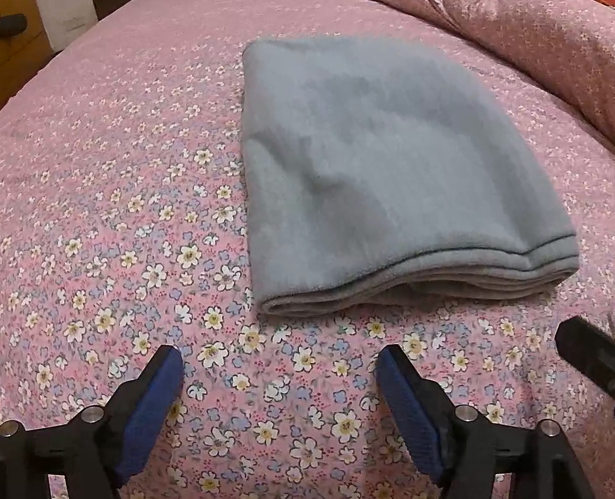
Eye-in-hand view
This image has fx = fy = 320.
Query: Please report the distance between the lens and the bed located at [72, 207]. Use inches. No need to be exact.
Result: 6
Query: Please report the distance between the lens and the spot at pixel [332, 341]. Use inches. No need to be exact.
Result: 5
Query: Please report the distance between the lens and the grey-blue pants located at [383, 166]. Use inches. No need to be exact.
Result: 5
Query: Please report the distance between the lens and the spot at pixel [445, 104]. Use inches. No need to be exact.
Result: 6
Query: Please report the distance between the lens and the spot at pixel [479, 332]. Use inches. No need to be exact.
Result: 5
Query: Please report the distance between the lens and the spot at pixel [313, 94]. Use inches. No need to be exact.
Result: 6
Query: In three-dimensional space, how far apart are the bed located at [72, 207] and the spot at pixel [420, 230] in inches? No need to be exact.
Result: 8
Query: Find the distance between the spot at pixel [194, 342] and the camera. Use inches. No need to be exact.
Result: 5
